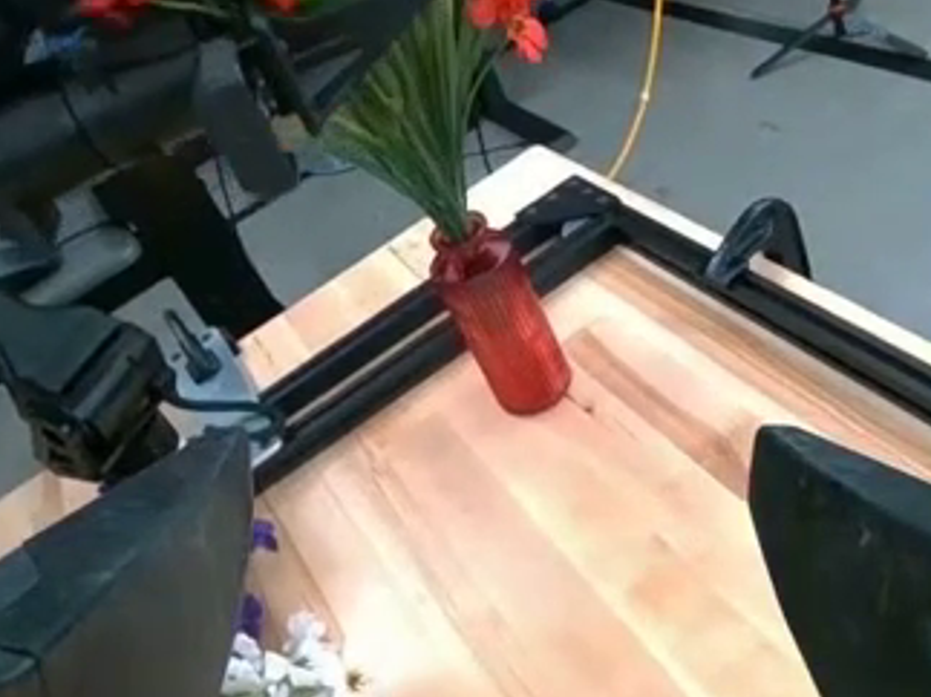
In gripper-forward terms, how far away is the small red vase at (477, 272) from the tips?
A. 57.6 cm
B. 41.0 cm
B

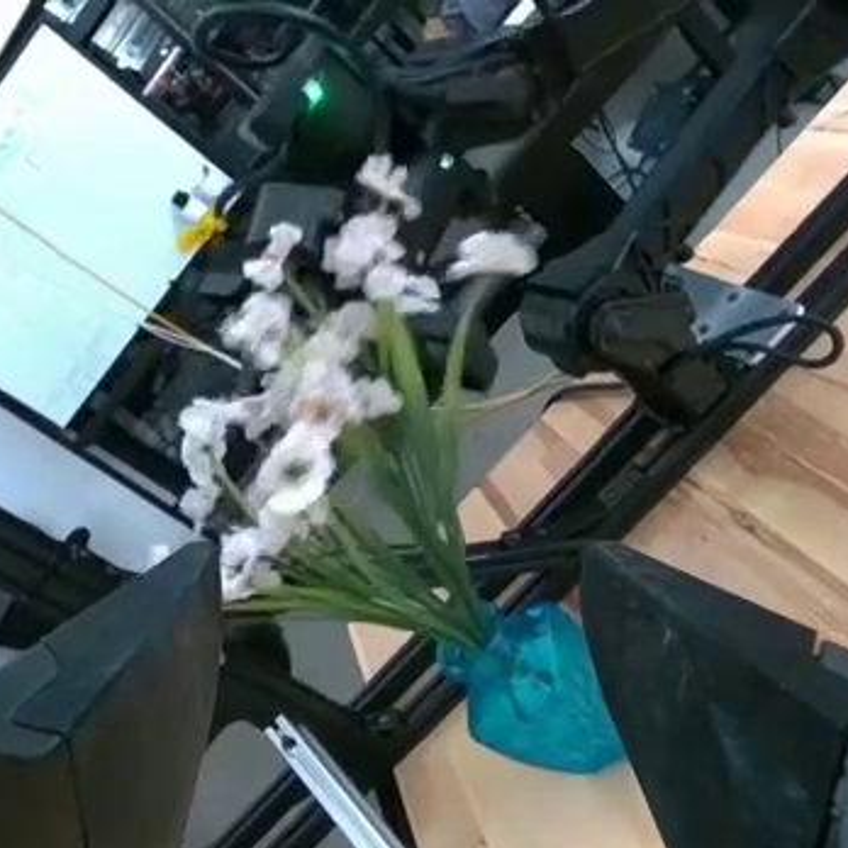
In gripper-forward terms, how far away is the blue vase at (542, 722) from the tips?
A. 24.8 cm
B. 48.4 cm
A

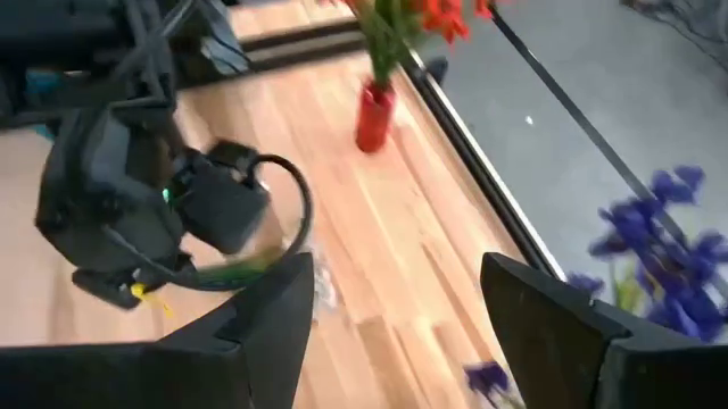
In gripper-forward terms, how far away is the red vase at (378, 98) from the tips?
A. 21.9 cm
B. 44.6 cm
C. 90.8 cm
B

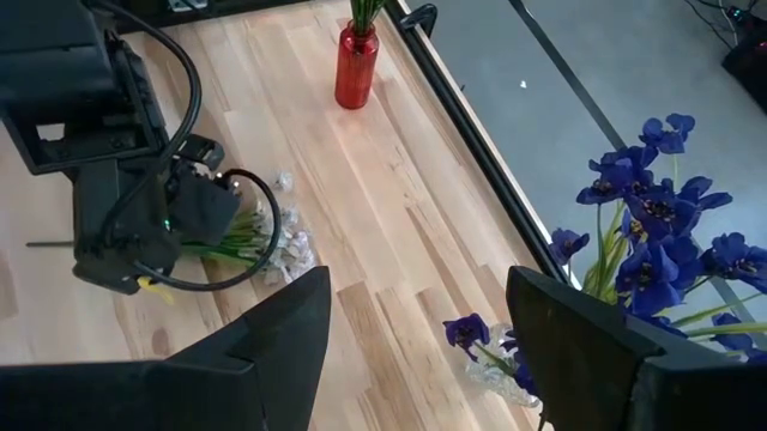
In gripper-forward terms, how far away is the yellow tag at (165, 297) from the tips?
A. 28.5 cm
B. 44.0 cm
A

